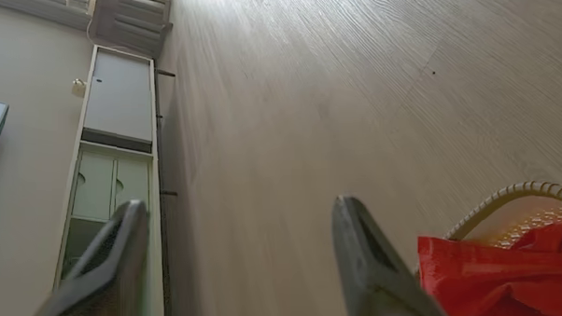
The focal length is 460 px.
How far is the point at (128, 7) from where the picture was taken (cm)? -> 321
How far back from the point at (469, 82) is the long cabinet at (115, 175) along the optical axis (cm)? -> 118
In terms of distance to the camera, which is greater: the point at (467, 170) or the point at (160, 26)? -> point at (160, 26)
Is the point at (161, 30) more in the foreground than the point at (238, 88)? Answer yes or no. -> no
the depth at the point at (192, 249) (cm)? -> 180
